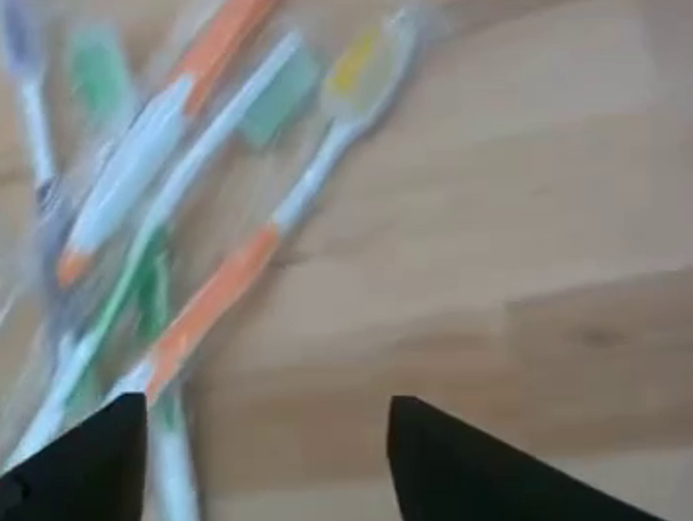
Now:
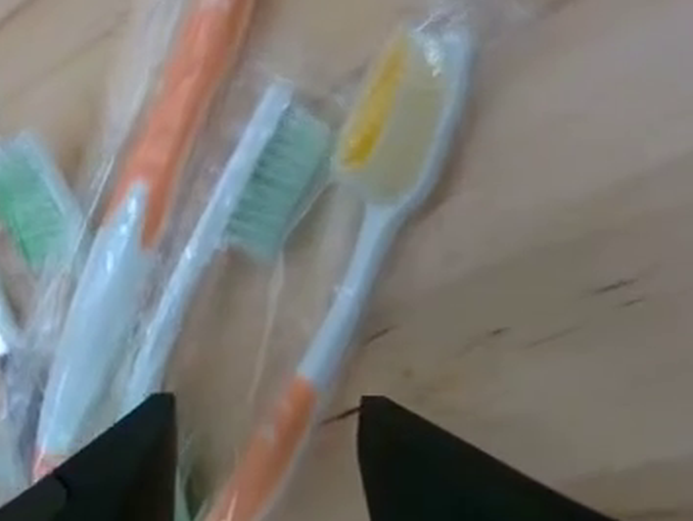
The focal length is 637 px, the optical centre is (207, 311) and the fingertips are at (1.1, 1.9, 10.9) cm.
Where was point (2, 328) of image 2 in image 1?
[48, 165]
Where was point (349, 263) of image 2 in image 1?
[315, 156]
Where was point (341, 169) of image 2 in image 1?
[325, 94]
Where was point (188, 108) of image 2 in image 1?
[235, 32]
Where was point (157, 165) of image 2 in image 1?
[206, 64]
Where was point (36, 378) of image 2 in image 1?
[73, 203]
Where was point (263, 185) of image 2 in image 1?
[271, 95]
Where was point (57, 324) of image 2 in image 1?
[102, 163]
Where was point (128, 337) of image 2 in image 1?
[159, 174]
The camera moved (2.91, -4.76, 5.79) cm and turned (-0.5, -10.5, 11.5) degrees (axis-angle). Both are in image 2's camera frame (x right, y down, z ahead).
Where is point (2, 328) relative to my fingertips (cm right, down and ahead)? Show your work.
Match in image 1: (48, 165)
Lens distortion: small
Corrected for the turn = (48, 165) rotated by (0.5, 10.5, -11.5) degrees = (142, 186)
Disparity in y = 186 - 328 = -142 px
Pixels from centre = 186 - 311 = -125 px
Depth = (focal length × move down - pixels from centre × move ahead) / disparity = (637 × (-4.76) - (-125) × 5.79) / (-142) = (-3032.12 - (-723.75)) / (-142) = -2308.37 / (-142) = 16.3 cm
Right of the camera = (x - centre x) × depth / focal length = (2 - 207) × 16.3 / 637 = -5.2 cm
Down from the camera = (y - centre y) × depth / focal length = (328 - 311) × 16.3 / 637 = 0.4 cm
Offset = (right, down, depth) - fingertips = (-5.2, 0.4, 16.3) - (1.1, 1.9, 10.9) = (-6.3, -1.5, 5.4) cm
Would the fingertips close on that exact spot? no
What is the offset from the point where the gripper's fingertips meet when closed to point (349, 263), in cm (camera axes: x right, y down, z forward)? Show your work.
Match in image 1: (315, 156)
Lens distortion: small
Corrected for the turn = (315, 156) rotated by (0.5, 10.5, -11.5) degrees = (404, 112)
Disparity in y = 112 - 263 = -151 px
Pixels from centre = 112 - 311 = -199 px
Depth = (focal length × move down - pixels from centre × move ahead) / disparity = (637 × (-4.76) - (-199) × 5.79) / (-151) = (-3032.12 - (-1152.21)) / (-151) = -1879.91 / (-151) = 12.4 cm
Right of the camera = (x - centre x) × depth / focal length = (349 - 207) × 12.4 / 637 = 2.8 cm
Down from the camera = (y - centre y) × depth / focal length = (263 - 311) × 12.4 / 637 = -0.9 cm
Offset = (right, down, depth) - fingertips = (2.8, -0.9, 12.4) - (1.1, 1.9, 10.9) = (1.7, -2.8, 1.5) cm
Would the fingertips close on that exact spot? no
